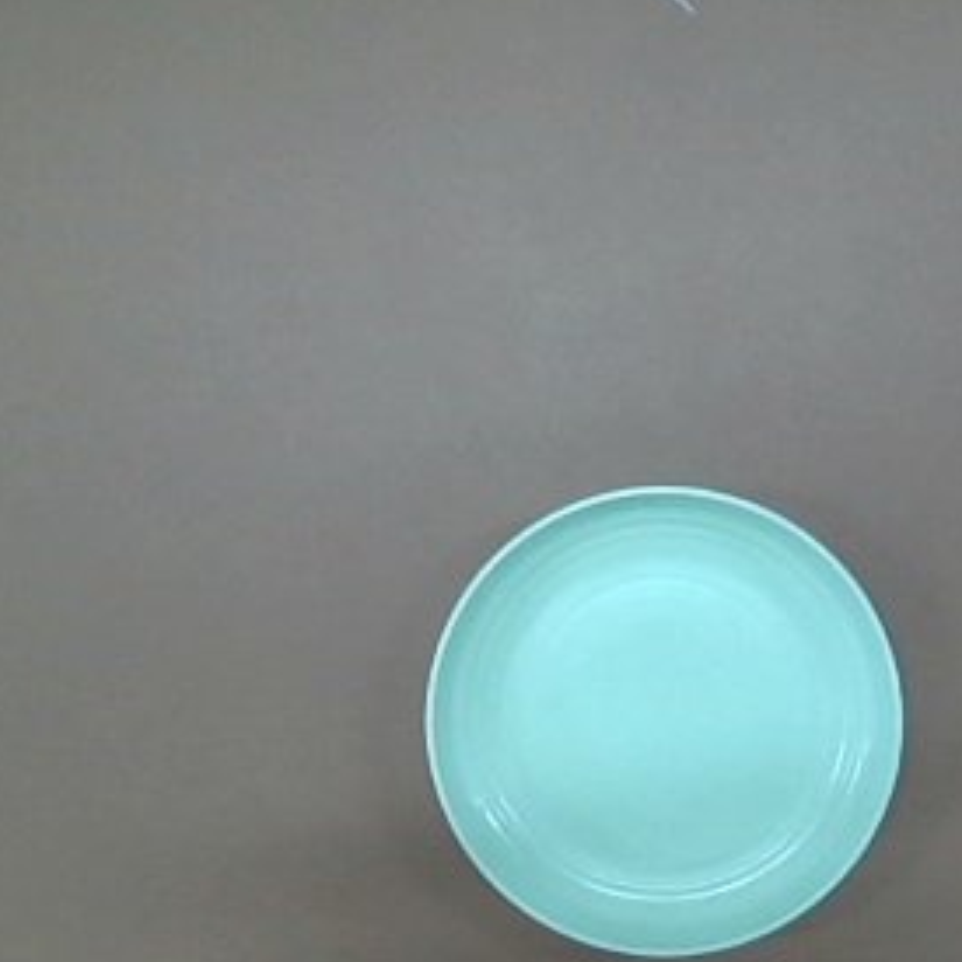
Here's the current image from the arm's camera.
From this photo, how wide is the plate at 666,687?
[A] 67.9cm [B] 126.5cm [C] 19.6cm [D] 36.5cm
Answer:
C
